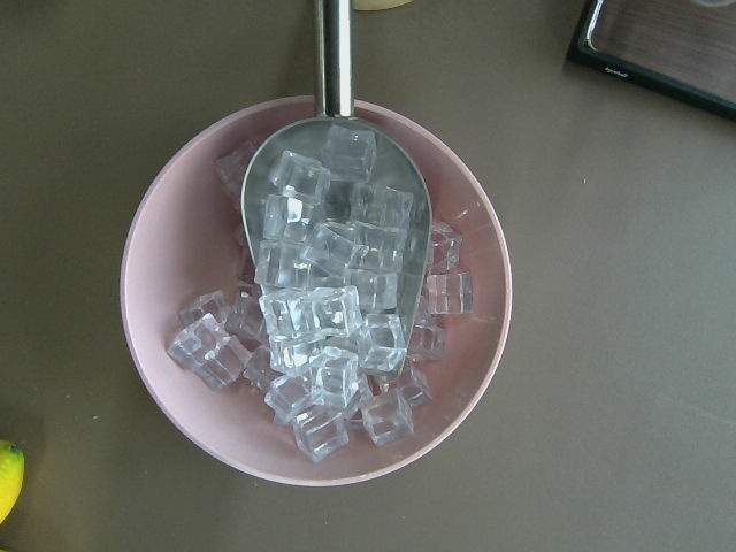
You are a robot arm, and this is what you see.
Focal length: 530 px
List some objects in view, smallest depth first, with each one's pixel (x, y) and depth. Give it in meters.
clear ice cube: [350, 153], 0.273 m
clear ice cube: [382, 343], 0.275 m
clear ice cube: [294, 175], 0.278 m
clear ice cube: [381, 206], 0.279 m
clear ice cube: [289, 219], 0.281 m
clear ice cube: [335, 383], 0.282 m
clear ice cube: [376, 291], 0.283 m
clear ice cube: [288, 397], 0.292 m
clear ice cube: [320, 431], 0.296 m
clear ice cube: [386, 418], 0.299 m
clear ice cube: [230, 169], 0.300 m
pink bowl: [181, 246], 0.309 m
clear ice cube: [259, 372], 0.315 m
clear ice cube: [445, 293], 0.317 m
clear ice cube: [445, 243], 0.318 m
clear ice cube: [216, 304], 0.321 m
clear ice cube: [426, 343], 0.329 m
yellow lemon: [12, 458], 0.344 m
black tray: [682, 50], 0.355 m

